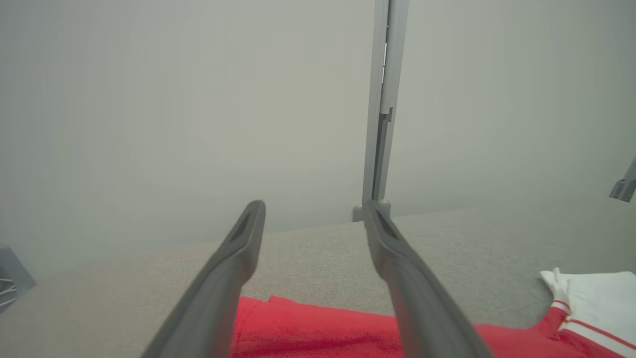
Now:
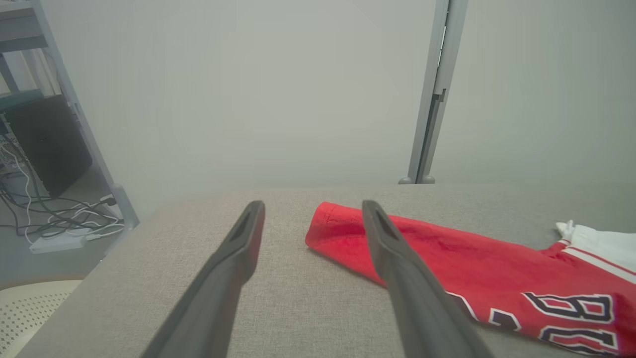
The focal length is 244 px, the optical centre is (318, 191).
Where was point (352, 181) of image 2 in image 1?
[301, 213]
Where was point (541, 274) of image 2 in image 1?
out of view
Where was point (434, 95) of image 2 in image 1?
[381, 115]
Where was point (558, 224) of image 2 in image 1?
[543, 274]
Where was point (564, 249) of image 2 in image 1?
[567, 324]
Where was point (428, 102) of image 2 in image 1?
[375, 122]
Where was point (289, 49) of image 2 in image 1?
[208, 67]
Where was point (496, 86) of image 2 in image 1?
[443, 103]
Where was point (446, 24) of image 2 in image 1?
[387, 38]
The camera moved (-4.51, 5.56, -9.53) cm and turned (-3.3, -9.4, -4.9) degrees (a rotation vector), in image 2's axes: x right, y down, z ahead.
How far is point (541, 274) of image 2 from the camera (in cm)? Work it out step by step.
Match in image 1: out of view, so can't triangulate
Depth by eye ≈ 23.0 cm
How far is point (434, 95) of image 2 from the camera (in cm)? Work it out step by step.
Match in image 1: (381, 115)
Lens distortion: small
With the camera's turn undone = (381, 115) rotated by (3.3, 9.4, 4.9) degrees = (435, 102)
Shift in y = 102 − 95 = 7 px, too small to triangulate
Depth by eye ≈ 64.9 cm
